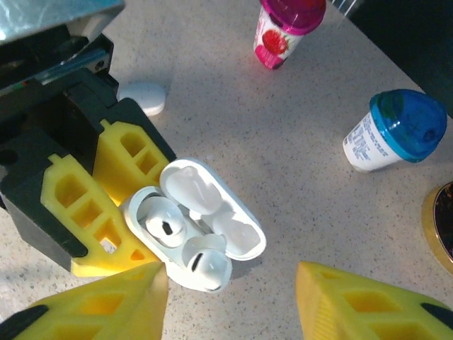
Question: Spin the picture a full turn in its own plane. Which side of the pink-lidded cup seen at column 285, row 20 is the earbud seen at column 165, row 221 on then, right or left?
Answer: left

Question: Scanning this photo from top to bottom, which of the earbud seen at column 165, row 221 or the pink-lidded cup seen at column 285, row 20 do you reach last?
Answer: the earbud

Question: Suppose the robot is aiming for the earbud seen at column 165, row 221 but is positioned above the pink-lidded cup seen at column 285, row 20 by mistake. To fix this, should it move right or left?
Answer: left

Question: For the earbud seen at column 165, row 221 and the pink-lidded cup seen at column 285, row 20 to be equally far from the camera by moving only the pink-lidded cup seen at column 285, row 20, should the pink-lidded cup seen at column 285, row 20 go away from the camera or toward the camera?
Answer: toward the camera

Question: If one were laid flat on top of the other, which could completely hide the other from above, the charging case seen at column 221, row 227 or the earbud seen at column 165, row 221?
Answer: the charging case

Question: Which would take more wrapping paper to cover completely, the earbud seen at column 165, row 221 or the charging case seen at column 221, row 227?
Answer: the charging case

